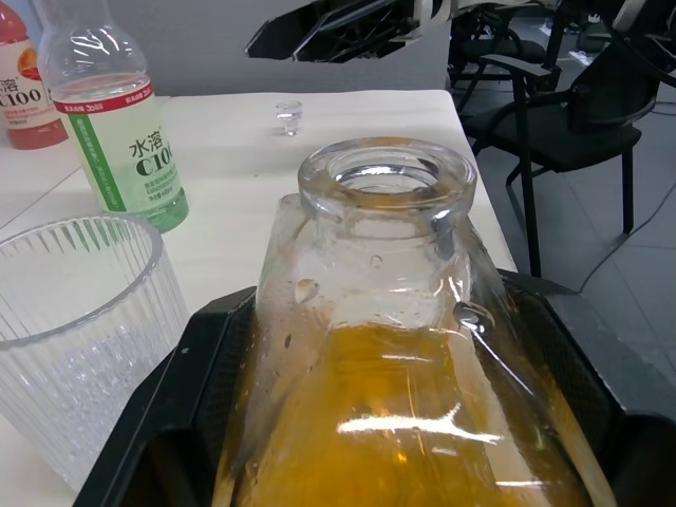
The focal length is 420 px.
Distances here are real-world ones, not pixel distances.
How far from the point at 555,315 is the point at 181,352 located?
62 millimetres

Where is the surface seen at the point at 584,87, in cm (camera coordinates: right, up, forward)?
(66.1, 44.0, 109.3)

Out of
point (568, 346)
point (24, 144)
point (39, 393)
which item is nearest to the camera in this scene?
point (568, 346)

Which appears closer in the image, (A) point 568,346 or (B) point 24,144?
(A) point 568,346

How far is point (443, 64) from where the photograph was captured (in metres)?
0.577

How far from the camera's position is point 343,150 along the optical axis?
0.299 feet

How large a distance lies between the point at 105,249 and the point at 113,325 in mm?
55

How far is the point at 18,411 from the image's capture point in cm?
12.6

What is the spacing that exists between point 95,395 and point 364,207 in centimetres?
10.9

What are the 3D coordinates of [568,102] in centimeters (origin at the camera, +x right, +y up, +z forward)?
(63.8, 41.0, 112.8)

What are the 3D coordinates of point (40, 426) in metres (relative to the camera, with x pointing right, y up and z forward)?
(-0.094, -0.055, 0.129)

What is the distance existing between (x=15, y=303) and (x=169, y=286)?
59 mm

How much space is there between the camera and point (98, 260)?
164 millimetres

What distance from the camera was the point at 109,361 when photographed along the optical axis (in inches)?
4.91

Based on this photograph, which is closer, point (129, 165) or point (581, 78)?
point (129, 165)

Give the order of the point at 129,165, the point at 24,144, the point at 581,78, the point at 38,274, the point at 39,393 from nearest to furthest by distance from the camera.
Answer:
1. the point at 39,393
2. the point at 38,274
3. the point at 129,165
4. the point at 24,144
5. the point at 581,78

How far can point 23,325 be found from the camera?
0.147 meters

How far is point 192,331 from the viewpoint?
7.2 cm

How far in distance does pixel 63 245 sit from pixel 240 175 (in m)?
0.238

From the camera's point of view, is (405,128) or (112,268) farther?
(405,128)

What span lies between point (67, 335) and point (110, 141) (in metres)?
0.197

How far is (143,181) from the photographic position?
288 mm

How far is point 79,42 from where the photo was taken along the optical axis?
0.801 ft
